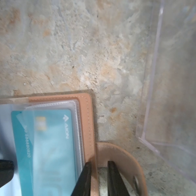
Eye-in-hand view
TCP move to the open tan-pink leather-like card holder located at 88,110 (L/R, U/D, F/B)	left 0.011 m, up 0.041 m, forward 0.019 m
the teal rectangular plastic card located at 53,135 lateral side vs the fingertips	left
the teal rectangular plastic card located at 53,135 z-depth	0.100 m
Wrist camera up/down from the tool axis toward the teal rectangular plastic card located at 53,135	up
